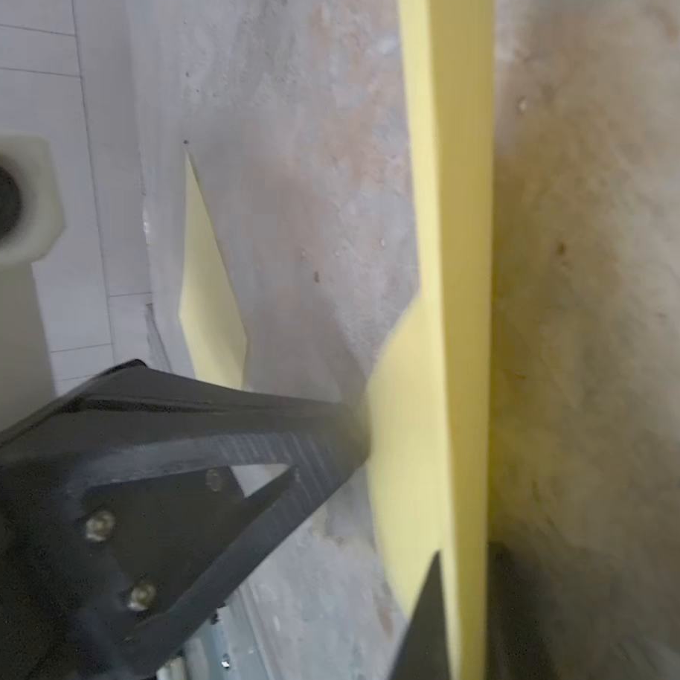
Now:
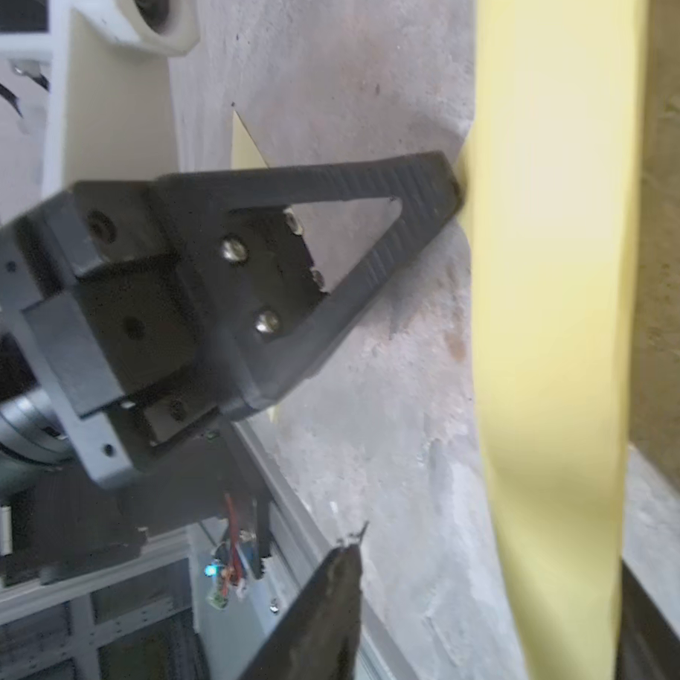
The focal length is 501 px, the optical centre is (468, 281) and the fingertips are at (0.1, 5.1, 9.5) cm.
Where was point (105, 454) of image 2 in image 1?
out of view
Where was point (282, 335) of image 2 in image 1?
[157, 611]
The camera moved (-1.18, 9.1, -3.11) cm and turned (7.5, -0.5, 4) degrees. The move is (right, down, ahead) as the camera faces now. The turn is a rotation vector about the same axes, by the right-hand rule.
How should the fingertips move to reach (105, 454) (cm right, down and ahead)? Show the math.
Same point in image 1: out of view, so can't triangulate
Depth by eye ≈ 12.5 cm
Right of the camera ≈ -9.1 cm
Down from the camera ≈ 4.0 cm
From the fingertips = (right, down, depth) - fingertips = (-9.1, 4.0, 12.5) - (0.1, 5.1, 9.5) = (-9.2, -1.1, 3.0) cm
Between the fingers? no
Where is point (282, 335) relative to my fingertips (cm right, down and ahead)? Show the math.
Same point in image 1: (157, 611)
Lens distortion: small
Without the rotation = (157, 611) rotated by (-7.5, 0.5, -4) degrees = (159, 736)
Disparity in y = 736 - 335 = 401 px
Pixels from centre = 736 - 281 = 455 px
Depth = (focal length × move down - pixels from centre × move ahead) / disparity = (501 × 9.1 - 455 × (-3.11)) / 401 = (4559.1 - (-1415.05)) / 401 = 5974.15 / 401 = 14.9 cm
Right of the camera = (x - centre x) × depth / focal length = (282 - 468) × 14.9 / 501 = -5.5 cm
Down from the camera = (y - centre y) × depth / focal length = (335 - 281) × 14.9 / 501 = 1.6 cm
From the fingertips = (right, down, depth) - fingertips = (-5.5, 1.6, 14.9) - (0.1, 5.1, 9.5) = (-5.6, -3.5, 5.4) cm
Between the fingers? no
